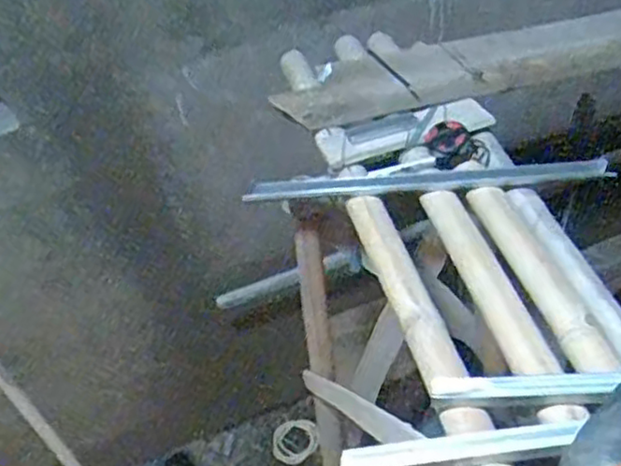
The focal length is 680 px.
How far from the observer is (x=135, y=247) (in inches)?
83.39

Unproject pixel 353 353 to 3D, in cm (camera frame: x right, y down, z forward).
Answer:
(14.4, 38.9, 222.6)

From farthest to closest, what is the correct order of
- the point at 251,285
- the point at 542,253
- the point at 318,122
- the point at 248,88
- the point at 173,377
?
the point at 173,377 > the point at 251,285 > the point at 248,88 > the point at 318,122 > the point at 542,253

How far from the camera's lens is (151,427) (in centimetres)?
246.7

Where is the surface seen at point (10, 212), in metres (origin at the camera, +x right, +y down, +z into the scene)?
(-0.764, -0.054, 1.969)

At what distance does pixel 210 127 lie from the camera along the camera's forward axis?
1.92 metres

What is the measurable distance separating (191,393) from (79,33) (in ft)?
4.16

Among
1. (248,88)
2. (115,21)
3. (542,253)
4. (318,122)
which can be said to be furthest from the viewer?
(248,88)

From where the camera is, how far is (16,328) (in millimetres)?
2214

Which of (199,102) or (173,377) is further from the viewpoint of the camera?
(173,377)

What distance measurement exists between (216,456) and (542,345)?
6.351 feet

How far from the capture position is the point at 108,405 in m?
2.40

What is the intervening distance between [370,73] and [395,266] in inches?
15.37

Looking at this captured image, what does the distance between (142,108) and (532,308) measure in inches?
50.32

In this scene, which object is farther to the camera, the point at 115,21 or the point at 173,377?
the point at 173,377

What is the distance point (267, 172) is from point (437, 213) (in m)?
1.07

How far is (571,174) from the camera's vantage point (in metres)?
0.99

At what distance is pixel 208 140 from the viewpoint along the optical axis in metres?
1.94

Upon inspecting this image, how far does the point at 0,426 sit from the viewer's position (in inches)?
93.76

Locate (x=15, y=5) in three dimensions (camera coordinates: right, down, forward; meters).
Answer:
(-0.628, -0.499, 1.638)

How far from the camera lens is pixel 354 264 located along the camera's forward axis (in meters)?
1.32

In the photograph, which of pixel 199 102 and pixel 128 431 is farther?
pixel 128 431

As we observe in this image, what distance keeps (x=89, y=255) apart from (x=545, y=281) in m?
1.55
